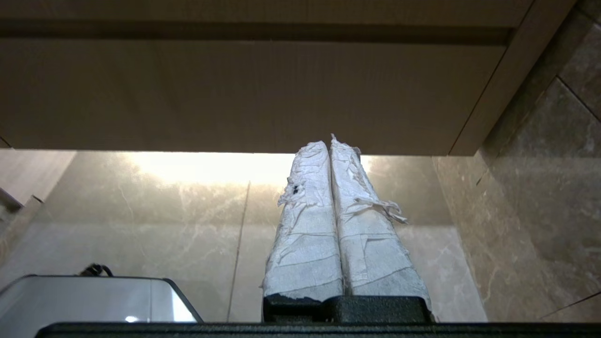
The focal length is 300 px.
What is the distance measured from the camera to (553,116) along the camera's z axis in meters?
0.504

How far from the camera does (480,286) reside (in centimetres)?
71.2

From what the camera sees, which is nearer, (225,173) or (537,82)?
(537,82)

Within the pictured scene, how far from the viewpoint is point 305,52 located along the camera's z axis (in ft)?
1.686

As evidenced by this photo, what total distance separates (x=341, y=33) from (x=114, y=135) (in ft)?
1.760

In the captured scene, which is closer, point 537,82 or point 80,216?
point 537,82

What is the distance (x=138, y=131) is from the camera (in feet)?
2.156

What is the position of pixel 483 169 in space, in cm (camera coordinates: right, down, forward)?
(42.6, 0.0, 70.2)

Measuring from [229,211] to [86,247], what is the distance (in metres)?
0.382

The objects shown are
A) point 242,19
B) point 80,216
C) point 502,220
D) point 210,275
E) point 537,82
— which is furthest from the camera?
point 80,216

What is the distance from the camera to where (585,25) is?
1.476 ft

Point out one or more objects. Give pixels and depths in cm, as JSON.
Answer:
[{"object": "drawer", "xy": [244, 94], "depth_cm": 58.2}]

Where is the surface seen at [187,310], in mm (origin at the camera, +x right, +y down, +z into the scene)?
(-174, 212, 451)

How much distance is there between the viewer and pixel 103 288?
469 mm

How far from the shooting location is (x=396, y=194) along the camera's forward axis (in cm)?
90.6

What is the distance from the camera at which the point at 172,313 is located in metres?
0.448

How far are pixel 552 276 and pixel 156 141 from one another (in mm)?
818

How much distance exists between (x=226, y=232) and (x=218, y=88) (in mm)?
411
